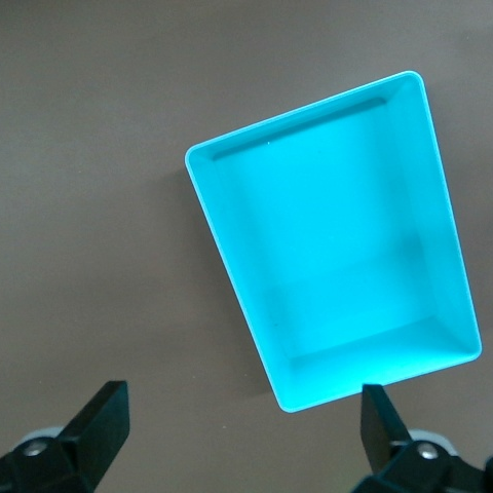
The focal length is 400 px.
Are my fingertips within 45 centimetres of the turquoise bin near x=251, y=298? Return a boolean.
true
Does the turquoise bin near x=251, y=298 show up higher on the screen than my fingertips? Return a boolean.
true
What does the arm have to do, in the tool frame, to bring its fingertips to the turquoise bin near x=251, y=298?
left by 1.4 centimetres, down by 3.6 centimetres, forward by 30.8 centimetres
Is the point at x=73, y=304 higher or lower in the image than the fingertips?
higher
